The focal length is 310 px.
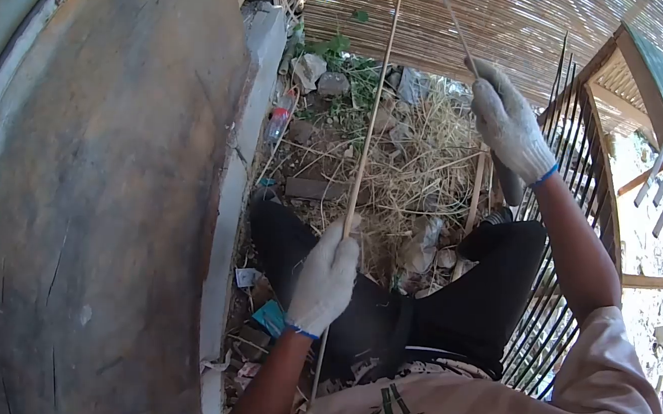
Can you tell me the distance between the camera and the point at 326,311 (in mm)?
346

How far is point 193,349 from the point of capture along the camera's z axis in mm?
605

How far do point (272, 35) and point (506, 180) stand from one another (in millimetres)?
908

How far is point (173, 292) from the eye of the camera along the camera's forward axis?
0.527 meters

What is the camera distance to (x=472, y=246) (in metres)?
0.955

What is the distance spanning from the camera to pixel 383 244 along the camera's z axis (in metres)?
1.010

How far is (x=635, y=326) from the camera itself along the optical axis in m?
0.939

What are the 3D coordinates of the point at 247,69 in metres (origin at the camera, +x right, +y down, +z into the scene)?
(-0.261, -0.406, 0.839)

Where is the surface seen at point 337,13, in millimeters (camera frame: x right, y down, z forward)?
(5, -736, 1012)

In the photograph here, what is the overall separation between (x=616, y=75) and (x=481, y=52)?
0.560 meters

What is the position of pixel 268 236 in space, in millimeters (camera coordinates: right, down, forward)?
(-206, 99, 997)

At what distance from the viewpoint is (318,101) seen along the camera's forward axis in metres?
1.140

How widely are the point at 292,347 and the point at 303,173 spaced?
2.531ft

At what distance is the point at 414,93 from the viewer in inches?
47.54

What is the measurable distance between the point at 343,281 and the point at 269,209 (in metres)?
0.692

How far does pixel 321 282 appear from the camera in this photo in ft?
1.156

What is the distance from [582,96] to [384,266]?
32.83 inches
